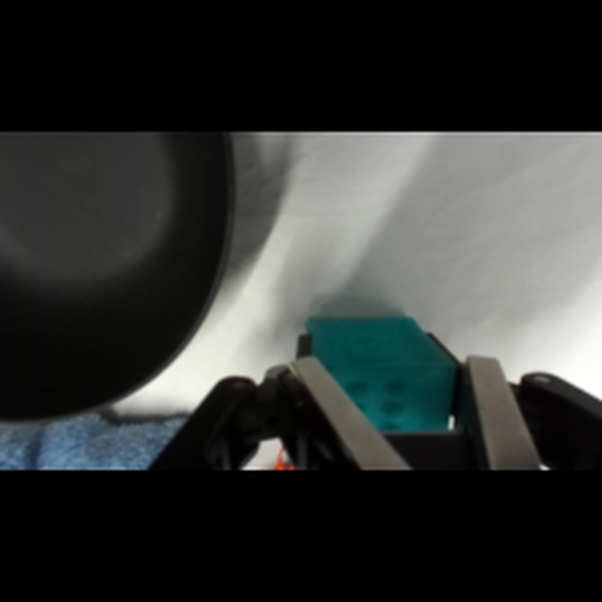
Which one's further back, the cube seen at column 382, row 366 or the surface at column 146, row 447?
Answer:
the surface at column 146, row 447
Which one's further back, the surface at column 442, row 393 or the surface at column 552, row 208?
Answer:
the surface at column 552, row 208
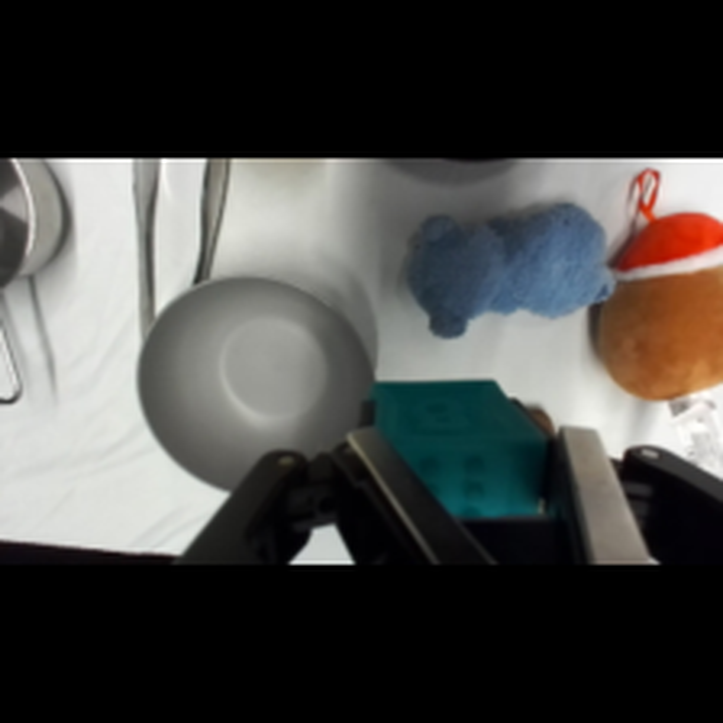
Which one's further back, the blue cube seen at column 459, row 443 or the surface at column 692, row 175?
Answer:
the surface at column 692, row 175
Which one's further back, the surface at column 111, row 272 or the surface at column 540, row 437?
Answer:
the surface at column 111, row 272
